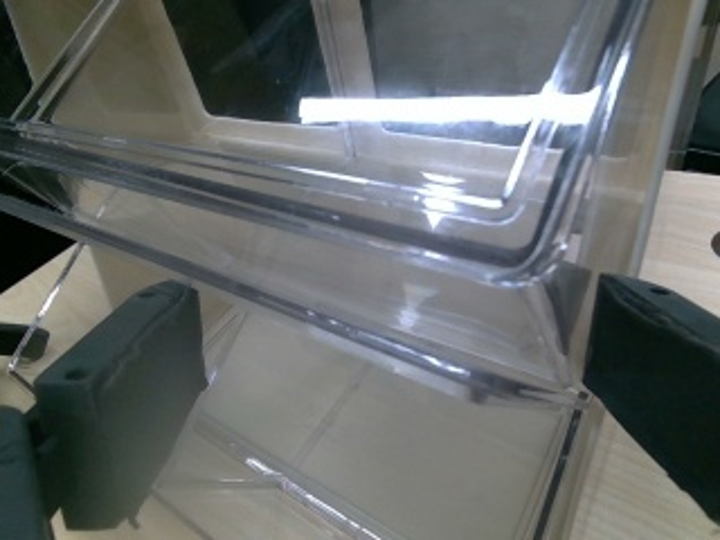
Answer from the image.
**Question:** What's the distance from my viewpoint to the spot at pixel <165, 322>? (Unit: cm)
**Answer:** 8.1

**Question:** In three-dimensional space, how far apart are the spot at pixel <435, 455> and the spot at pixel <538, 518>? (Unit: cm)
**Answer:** 5.5

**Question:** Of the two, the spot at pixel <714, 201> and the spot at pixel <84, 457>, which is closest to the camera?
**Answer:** spot at pixel <84, 457>

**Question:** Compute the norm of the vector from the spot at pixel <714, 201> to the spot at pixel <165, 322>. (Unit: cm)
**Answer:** 41.1

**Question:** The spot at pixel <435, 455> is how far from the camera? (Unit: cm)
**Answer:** 25.2

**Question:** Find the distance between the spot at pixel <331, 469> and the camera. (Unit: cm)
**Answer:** 25.8

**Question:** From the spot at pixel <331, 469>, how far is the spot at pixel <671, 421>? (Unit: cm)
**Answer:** 20.9

